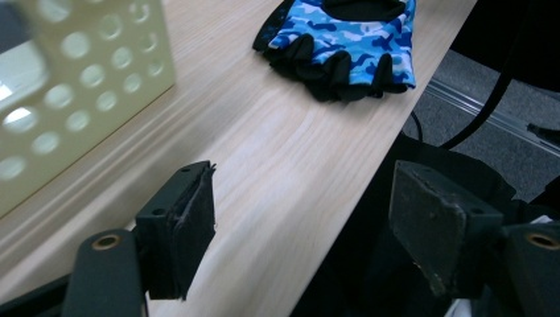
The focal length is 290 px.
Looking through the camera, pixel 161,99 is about 0.164 metres away.
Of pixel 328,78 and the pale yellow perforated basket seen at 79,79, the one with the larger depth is pixel 328,78.
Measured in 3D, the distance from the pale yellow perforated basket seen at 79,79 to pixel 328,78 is 0.129 metres.
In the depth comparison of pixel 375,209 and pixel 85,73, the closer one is pixel 85,73.
